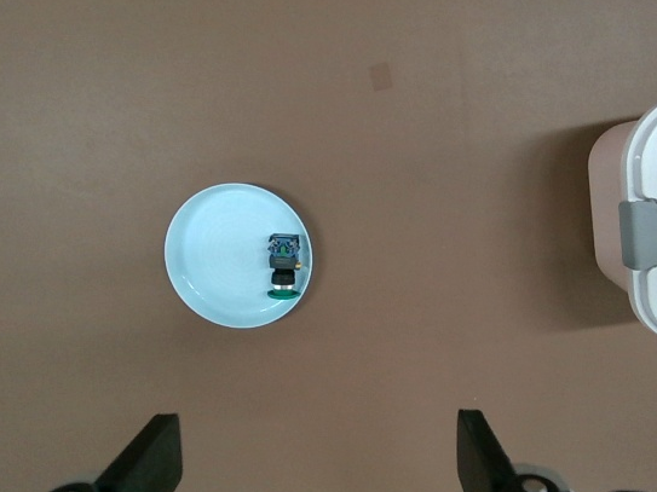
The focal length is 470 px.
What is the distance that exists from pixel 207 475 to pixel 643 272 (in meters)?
0.611

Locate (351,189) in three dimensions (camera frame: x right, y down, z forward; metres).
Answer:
(0.029, -0.070, 0.576)

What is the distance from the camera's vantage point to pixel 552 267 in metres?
0.575

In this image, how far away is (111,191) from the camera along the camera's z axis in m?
0.601

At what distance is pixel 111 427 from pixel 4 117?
16.99 inches

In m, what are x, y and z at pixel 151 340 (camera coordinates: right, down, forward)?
(-0.236, 0.126, 0.639)

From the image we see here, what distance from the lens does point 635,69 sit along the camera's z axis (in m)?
0.520

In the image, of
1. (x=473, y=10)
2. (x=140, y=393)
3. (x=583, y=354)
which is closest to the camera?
(x=473, y=10)

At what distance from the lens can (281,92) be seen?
559mm

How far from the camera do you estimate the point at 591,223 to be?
559 mm

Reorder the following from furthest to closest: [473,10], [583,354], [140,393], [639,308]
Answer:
1. [140,393]
2. [583,354]
3. [473,10]
4. [639,308]

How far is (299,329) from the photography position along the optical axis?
2.030ft

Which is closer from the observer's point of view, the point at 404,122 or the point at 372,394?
the point at 404,122

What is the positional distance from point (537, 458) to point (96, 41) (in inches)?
30.73

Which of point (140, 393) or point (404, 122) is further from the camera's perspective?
point (140, 393)

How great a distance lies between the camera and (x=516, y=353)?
602 millimetres

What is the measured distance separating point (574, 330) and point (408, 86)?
0.374 meters

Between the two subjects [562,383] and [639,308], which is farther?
[562,383]

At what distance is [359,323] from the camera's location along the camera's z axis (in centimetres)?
61.0

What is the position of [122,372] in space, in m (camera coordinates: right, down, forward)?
(-0.280, 0.173, 0.652)

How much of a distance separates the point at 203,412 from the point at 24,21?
1.766ft

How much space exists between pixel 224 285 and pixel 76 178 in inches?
8.98

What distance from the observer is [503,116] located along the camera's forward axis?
54.3cm
